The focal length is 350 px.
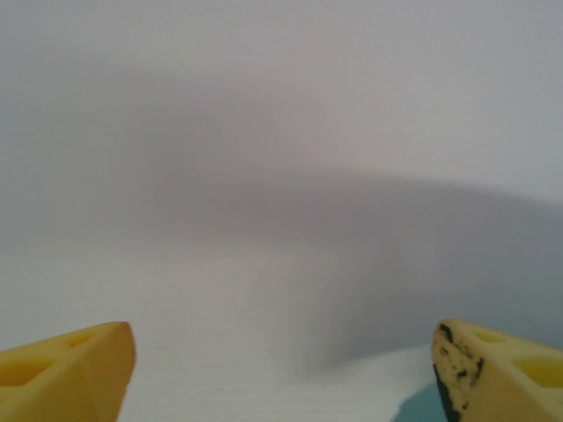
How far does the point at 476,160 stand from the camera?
241 millimetres

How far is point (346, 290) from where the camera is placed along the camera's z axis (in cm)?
20.0

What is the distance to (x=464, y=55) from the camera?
257 millimetres

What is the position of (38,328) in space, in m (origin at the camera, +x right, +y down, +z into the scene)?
(-0.113, 0.055, 0.161)

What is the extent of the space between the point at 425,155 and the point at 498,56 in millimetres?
115

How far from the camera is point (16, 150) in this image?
17.3cm

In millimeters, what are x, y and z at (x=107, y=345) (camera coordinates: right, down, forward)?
(-41, 32, 82)

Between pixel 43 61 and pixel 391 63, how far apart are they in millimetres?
214

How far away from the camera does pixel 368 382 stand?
193 millimetres

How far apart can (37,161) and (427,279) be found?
230 mm

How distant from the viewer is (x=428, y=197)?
0.226 meters

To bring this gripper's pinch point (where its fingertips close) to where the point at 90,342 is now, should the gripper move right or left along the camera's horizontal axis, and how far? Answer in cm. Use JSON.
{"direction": "left", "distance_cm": 4.5}

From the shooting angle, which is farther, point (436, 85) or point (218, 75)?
point (436, 85)

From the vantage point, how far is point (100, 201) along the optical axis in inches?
7.01

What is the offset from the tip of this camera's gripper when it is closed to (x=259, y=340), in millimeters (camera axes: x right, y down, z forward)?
(-12, 35, 91)

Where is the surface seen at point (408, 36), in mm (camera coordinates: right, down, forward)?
(94, -127, 248)

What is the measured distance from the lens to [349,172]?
0.707 ft

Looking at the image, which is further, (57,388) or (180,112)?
(180,112)

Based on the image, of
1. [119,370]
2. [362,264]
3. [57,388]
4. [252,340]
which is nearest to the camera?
[57,388]

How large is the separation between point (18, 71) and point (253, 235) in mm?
152

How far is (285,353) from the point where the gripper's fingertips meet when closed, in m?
0.102

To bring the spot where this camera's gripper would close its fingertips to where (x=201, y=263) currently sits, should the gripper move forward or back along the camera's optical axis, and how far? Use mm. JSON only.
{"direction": "forward", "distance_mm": 91}

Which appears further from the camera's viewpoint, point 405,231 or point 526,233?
point 526,233

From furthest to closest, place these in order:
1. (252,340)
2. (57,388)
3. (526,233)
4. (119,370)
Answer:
(526,233), (252,340), (119,370), (57,388)

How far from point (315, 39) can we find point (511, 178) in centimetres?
17.0

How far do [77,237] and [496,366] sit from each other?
17.9 cm

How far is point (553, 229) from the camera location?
9.68 inches
